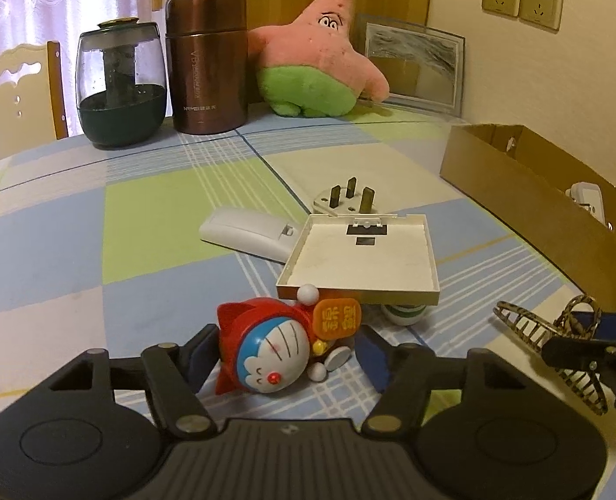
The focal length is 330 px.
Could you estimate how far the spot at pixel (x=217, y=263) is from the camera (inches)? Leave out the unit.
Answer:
8.8
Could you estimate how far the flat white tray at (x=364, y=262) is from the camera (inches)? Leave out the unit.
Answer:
7.6
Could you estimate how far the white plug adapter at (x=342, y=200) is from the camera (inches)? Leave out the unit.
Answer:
10.4
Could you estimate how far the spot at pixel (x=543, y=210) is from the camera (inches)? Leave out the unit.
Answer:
9.9
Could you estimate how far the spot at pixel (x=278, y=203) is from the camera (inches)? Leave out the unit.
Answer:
11.5
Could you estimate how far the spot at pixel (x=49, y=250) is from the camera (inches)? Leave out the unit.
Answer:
8.2
